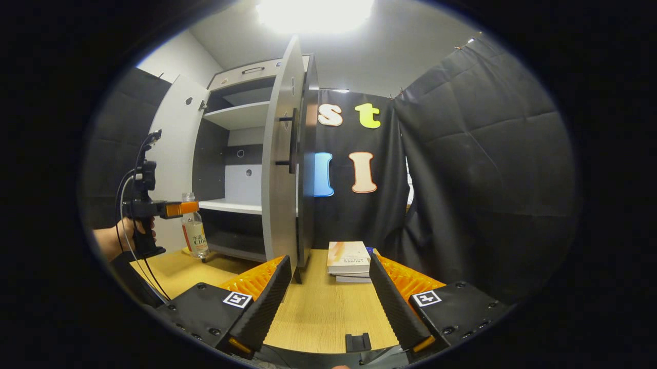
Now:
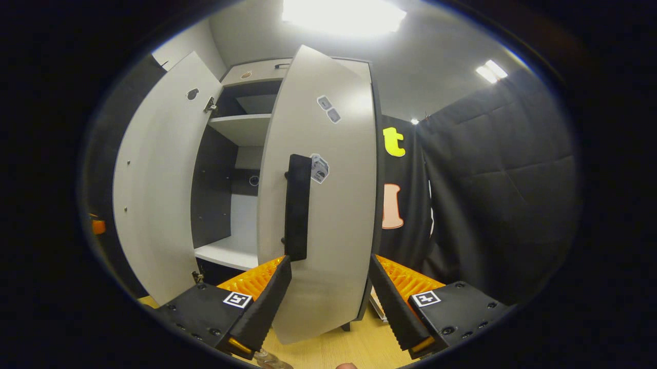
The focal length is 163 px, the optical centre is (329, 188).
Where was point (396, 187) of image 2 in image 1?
[369, 155]
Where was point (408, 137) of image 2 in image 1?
[385, 110]
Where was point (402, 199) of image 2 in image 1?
[375, 166]
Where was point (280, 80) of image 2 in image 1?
[244, 83]
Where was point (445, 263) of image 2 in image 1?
[422, 232]
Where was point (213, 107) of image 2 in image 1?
[205, 106]
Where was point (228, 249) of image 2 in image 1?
[222, 202]
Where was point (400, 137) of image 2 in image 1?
[376, 111]
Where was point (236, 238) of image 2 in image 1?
[229, 197]
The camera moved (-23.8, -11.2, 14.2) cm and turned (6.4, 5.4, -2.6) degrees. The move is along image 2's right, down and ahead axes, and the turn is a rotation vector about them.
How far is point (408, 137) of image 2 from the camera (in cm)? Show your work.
In image 1: (385, 110)
Lens distortion: too large to triangulate
Estimated depth ≈ 108.4 cm
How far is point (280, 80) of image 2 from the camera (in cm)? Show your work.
In image 1: (244, 83)
Lens distortion: too large to triangulate
Estimated depth ≈ 35.3 cm
